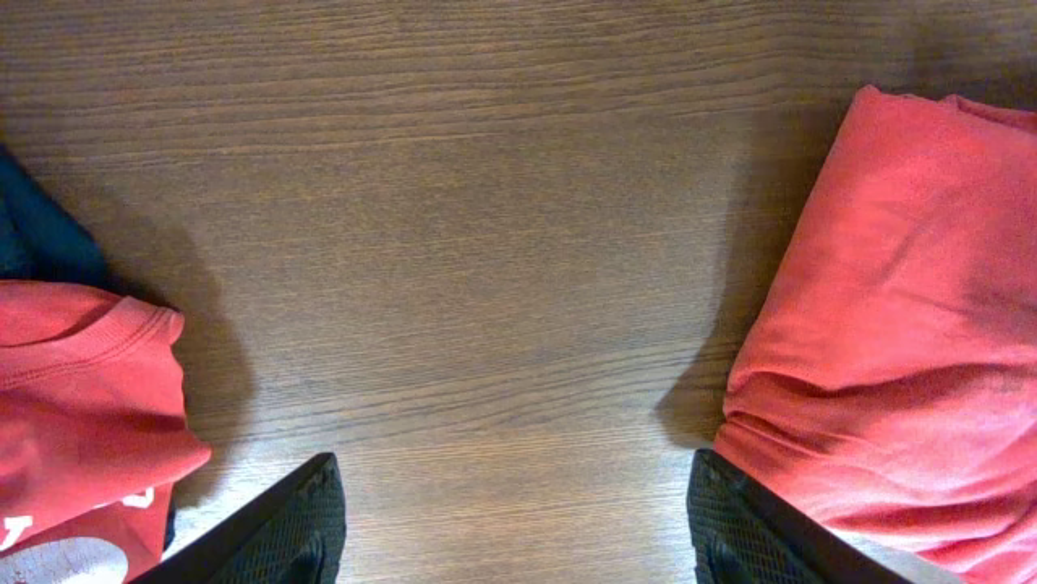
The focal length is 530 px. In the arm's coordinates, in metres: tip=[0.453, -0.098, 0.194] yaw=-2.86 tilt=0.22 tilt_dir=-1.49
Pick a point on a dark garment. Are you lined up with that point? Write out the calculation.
Dark garment: pixel (49, 249)
Spot straight below the gripper: (502, 267)
Gap right in the image ≈ -0.226 m
Gap up in the image ≈ 0.012 m
Image right, in the arm's axes = (cos(yaw), sin(yaw)) = (cos(-2.86), sin(-2.86)) = (-0.961, -0.278)
Image up, in the arm's axes = (-sin(yaw), cos(yaw)) = (0.278, -0.961)
Move = gap right · image right + gap up · image up = -0.226 · (-0.961, -0.278) + 0.012 · (0.278, -0.961) = (0.221, 0.051) m
New position = tip + move = (0.453, -0.098) + (0.221, 0.051) = (0.674, -0.047) m
Distance to move = √(0.221² + 0.051²) = 0.227 m
Lined up (within 0.02 m)? 0.227 ≥ 0.02, so no
